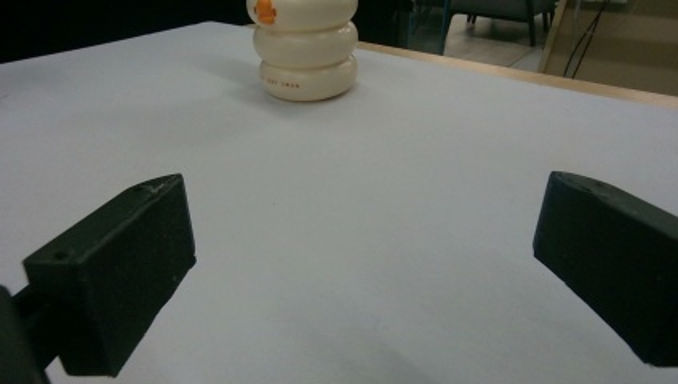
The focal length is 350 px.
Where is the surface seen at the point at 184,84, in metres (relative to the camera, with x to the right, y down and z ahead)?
(-0.176, -0.123, 0.396)

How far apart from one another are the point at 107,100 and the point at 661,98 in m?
0.59

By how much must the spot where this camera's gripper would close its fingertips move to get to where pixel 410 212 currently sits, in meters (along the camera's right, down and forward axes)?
(0.034, 0.006, 0.096)

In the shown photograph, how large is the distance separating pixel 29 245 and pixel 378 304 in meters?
0.20

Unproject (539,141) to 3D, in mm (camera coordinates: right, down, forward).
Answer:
(156, -39, 268)

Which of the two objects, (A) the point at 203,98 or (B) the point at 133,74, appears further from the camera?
(B) the point at 133,74

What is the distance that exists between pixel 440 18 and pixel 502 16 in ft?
3.38

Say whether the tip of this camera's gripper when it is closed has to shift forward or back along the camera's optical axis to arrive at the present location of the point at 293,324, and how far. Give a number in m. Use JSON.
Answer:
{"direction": "forward", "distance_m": 0.040}

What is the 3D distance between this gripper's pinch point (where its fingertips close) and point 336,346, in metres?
0.07

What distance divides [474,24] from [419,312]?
12.873 ft

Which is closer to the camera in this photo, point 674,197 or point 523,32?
point 674,197

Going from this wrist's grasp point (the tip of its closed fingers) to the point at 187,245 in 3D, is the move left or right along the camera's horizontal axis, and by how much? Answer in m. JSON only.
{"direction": "left", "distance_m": 0.046}

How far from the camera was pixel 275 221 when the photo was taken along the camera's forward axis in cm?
20.6

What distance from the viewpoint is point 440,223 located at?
0.20 metres

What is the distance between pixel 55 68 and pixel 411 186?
50.8 centimetres

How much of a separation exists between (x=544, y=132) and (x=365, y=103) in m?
0.16

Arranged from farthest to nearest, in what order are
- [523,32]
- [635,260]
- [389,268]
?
[523,32]
[389,268]
[635,260]

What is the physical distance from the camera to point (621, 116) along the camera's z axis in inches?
11.60

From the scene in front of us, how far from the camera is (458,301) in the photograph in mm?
157

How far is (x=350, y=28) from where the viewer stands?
1.074 ft

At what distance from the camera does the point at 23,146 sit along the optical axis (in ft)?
0.95

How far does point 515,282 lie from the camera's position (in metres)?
0.16

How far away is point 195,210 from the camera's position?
0.711 feet

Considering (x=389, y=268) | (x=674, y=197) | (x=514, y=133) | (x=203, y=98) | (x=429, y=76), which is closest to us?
(x=389, y=268)

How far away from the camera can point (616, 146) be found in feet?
0.84

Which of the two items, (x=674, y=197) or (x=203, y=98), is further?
(x=203, y=98)

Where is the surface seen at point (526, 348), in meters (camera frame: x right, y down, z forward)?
(0.076, 0.063, 0.138)
